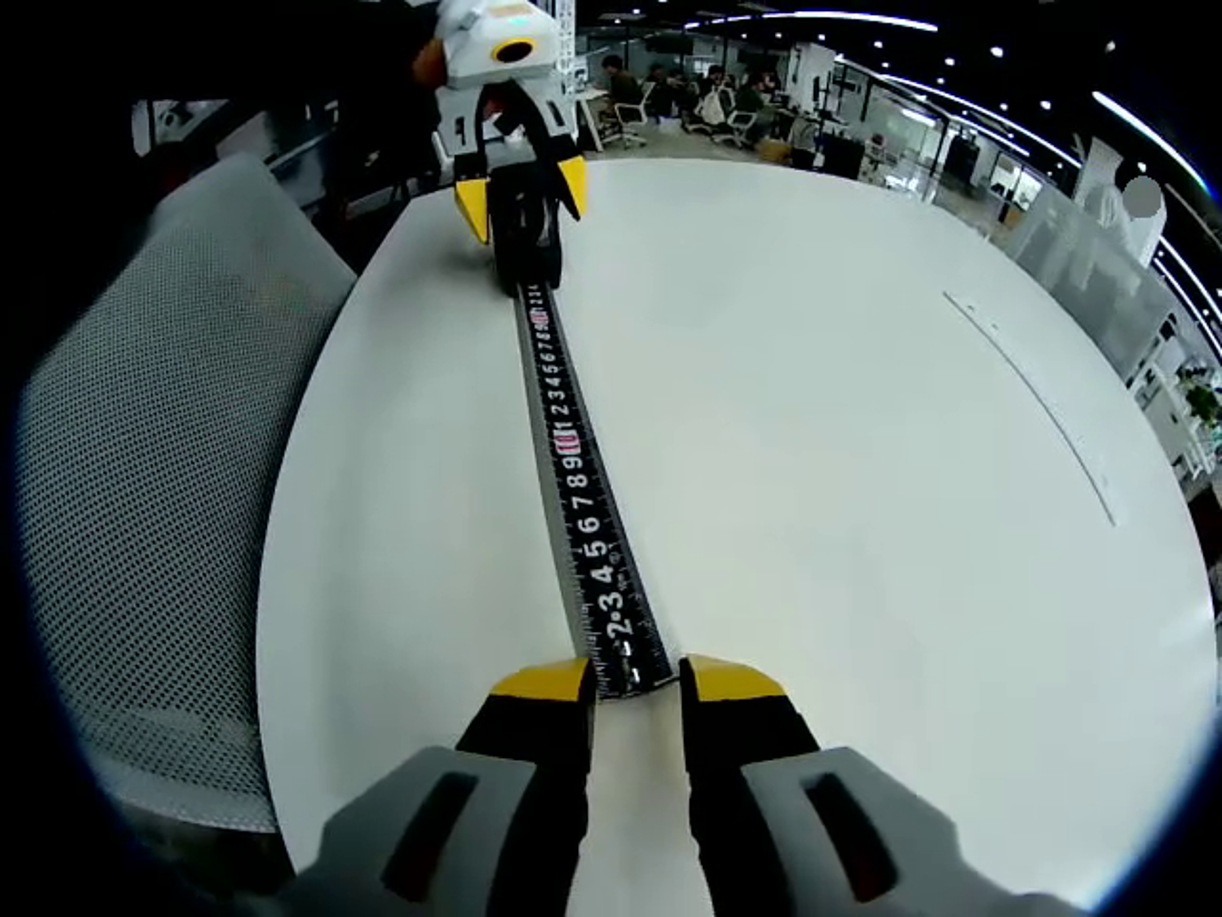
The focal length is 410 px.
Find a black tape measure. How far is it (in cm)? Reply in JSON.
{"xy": [604, 593], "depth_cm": 13.5}
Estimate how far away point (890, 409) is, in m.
0.200
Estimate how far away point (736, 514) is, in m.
0.163
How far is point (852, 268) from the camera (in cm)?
30.7
